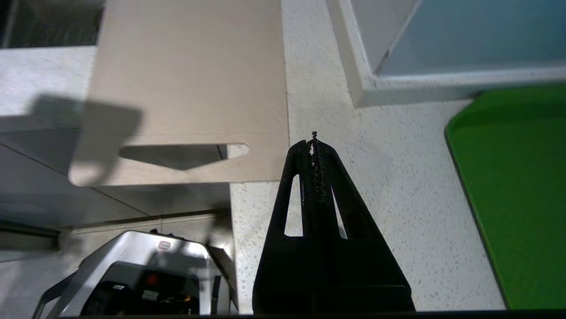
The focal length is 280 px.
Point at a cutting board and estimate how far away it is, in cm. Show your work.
Pixel: (187, 84)
Opposite edges: (89, 92), (285, 92)
Apparent size = 285 - 89 = 196 px
Actual size ~ 24.3 cm
Depth = focal length * actual size / apparent size = 280 * 24.3 / 196 = 34.7 cm
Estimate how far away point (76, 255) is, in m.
1.073
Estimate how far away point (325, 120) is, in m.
0.362
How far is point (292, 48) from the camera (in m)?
0.404
